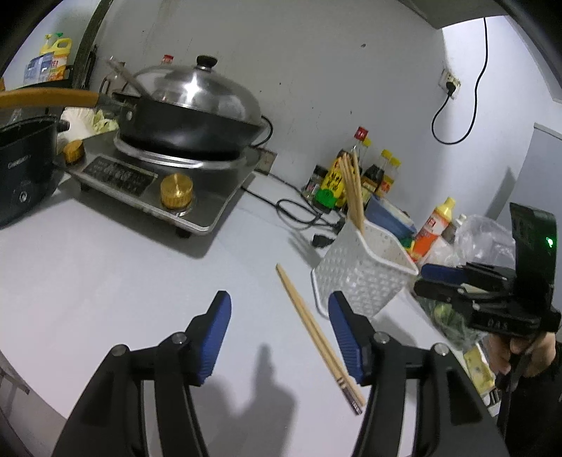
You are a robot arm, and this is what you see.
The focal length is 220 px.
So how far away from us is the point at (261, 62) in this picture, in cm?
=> Roughly 47.5 centimeters from the viewpoint.
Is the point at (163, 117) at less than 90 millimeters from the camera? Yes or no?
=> No
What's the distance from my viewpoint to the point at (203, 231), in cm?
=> Close to 23.1 centimeters.
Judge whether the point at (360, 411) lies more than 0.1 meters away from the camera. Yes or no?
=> Yes
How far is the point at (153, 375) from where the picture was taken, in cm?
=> It's about 6.2 centimeters away.
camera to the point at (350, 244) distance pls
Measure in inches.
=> Approximately 10.6 inches.
